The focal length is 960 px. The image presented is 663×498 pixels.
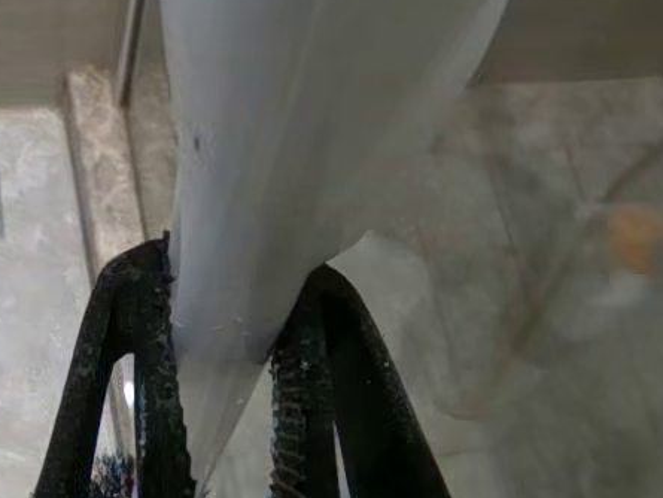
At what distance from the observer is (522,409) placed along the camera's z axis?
2.807 feet

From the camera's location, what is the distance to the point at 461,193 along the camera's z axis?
3.041 ft

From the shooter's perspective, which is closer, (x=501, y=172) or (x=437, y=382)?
(x=437, y=382)

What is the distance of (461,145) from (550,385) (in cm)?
23.7

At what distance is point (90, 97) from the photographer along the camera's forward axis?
2.699 feet

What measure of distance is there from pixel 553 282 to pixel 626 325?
7.3cm

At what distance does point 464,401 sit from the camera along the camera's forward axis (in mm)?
835

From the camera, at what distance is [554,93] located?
101.2 centimetres

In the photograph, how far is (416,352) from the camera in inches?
33.17

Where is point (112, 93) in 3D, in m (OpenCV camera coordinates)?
(-0.191, -0.136, 0.826)

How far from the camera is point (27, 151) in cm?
84.1

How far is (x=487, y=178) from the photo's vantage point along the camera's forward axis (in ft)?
3.091

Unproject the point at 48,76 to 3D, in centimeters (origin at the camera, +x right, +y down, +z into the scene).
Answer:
(-24.9, -15.3, 82.7)

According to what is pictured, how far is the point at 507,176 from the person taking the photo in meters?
0.948

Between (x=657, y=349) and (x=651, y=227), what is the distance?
0.382 ft

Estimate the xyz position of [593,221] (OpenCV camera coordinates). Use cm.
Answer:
(23.0, -2.3, 94.4)

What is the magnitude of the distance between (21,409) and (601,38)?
0.627 meters

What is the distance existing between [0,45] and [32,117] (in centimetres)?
9.8

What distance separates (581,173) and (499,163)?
3.14 inches
